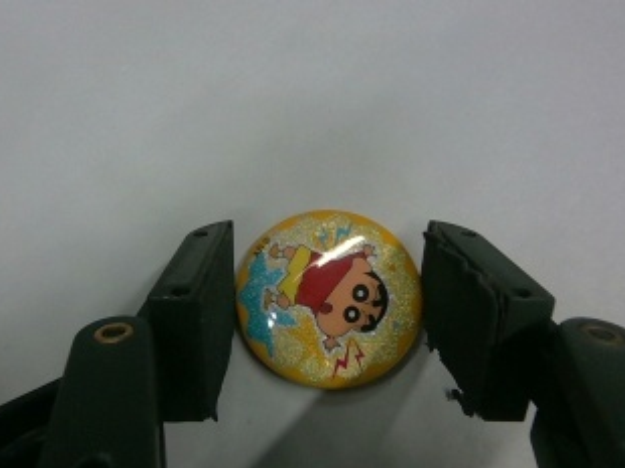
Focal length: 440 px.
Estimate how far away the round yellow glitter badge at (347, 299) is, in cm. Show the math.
Physical size ≈ 3.9 cm
Edge pixels: (238, 299), (420, 299)
Size in pixels = 420 - 238 = 182 px
Depth = focal length * physical size / size in pixels = 440 * 3.9 / 182 = 9.4 cm
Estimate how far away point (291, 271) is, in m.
0.093
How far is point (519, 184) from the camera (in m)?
0.121
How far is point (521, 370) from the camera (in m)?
0.069
